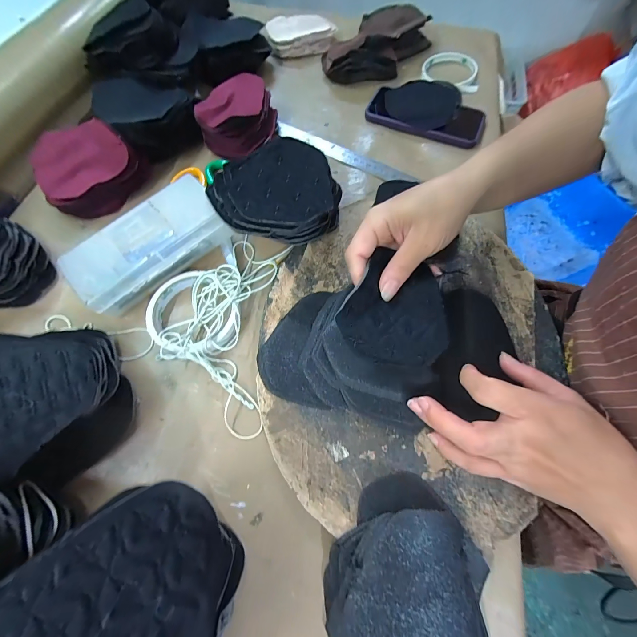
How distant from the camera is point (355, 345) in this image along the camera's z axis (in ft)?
0.76

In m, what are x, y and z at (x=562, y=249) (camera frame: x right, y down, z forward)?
(0.965, -0.274, 1.149)

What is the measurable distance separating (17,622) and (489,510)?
0.28 metres

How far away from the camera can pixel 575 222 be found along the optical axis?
1.15 metres

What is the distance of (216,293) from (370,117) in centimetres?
34.8

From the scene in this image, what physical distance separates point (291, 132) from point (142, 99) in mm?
197

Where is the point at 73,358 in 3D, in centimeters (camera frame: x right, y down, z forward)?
(-19.1, 3.1, 22.6)

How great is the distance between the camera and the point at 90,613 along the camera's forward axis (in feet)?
0.42

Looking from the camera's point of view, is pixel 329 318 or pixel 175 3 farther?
pixel 175 3

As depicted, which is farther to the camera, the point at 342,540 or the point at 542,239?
the point at 542,239

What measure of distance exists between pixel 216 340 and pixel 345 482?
0.17m

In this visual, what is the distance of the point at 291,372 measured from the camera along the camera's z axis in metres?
0.27

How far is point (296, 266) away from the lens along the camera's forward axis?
32.1cm

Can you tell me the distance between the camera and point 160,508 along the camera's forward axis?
0.526 ft

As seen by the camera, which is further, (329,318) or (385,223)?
(329,318)

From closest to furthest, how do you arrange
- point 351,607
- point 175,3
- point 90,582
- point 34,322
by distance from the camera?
point 90,582 → point 351,607 → point 34,322 → point 175,3

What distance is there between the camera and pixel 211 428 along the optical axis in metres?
0.27

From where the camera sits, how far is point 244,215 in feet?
0.88

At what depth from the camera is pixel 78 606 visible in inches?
5.09

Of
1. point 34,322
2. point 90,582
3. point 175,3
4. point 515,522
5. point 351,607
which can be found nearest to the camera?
point 90,582

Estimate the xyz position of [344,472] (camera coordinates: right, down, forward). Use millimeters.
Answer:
(21, 127, 240)

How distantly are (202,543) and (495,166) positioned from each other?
13.30 inches

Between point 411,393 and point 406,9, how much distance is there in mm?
638
